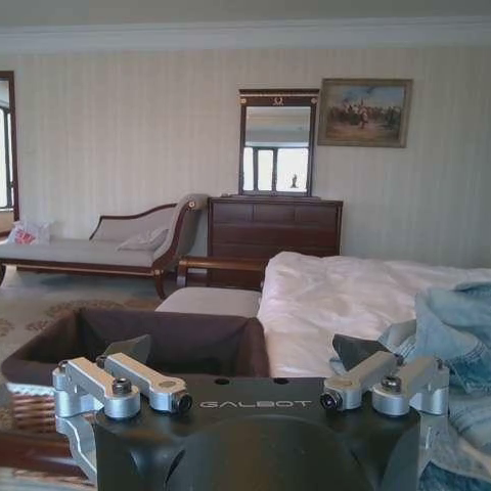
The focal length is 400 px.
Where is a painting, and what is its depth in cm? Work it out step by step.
Location: (364, 112)
Edge pixels: (320, 111), (408, 113)
Span in the image = √((408 − 320)² + (113 − 111)²) = 88 px
Physical span ≈ 79.4 cm
Depth = focal length × physical span / span in the image = 400 × 79.4 / 88 = 360.9 cm
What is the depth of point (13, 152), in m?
4.152
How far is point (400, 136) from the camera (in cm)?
370.2
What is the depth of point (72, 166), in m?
4.124
